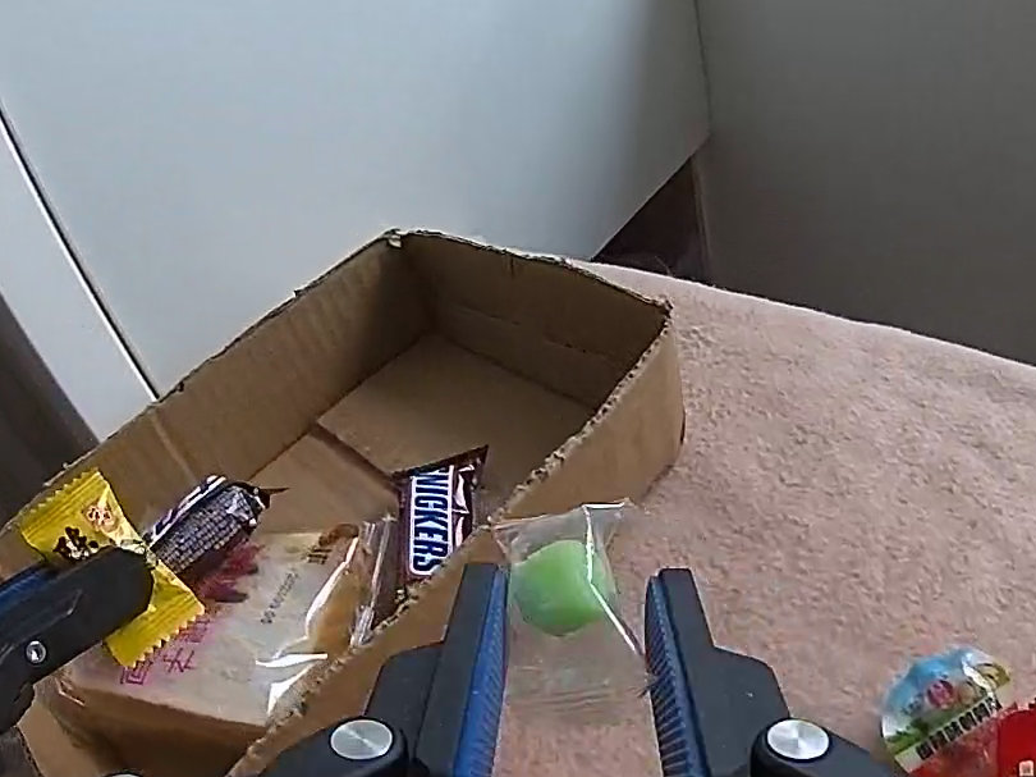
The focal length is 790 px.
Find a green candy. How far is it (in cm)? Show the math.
Position in the image: (565, 588)
Opposite edges: (542, 546), (582, 627)
Size in pixels = sqrt((582 - 542)^2 + (627 - 546)^2) = 90 px
Physical size ≈ 1.4 cm
Depth = focal length * physical size / size in pixels = 790 * 1.4 / 90 = 12.3 cm
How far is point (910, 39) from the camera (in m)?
0.61
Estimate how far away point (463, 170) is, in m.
0.51
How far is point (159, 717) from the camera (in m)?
0.21
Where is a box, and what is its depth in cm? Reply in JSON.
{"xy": [431, 346], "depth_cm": 38.8}
